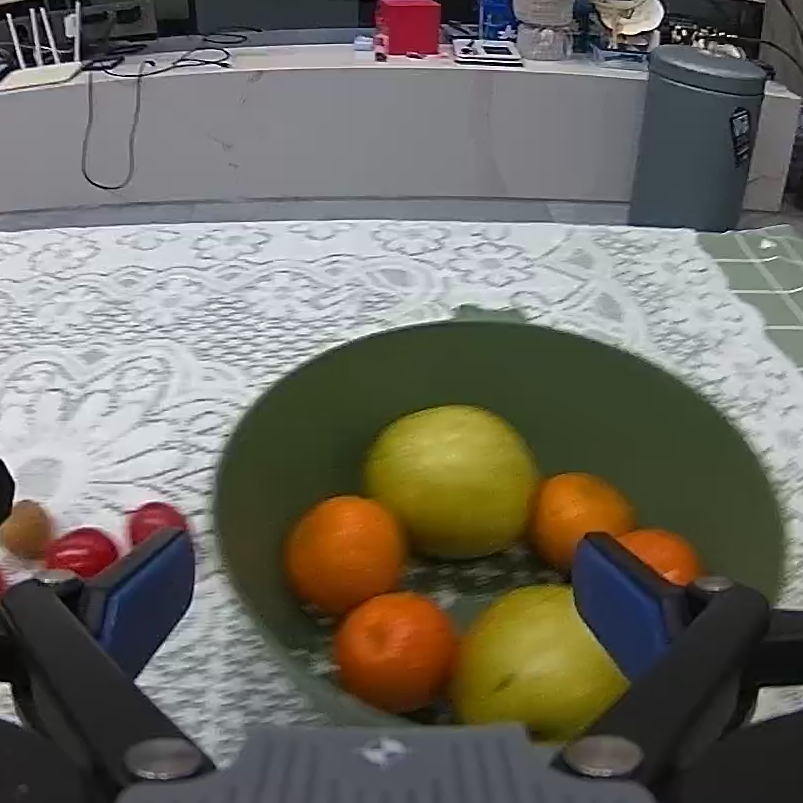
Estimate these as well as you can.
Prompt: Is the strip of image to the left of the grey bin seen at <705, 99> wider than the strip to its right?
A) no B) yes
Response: B) yes

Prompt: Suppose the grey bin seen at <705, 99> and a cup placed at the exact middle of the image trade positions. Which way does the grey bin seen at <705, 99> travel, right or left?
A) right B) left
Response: B) left

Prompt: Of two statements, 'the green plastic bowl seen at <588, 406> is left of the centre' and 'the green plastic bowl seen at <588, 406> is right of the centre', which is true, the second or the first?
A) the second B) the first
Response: A) the second

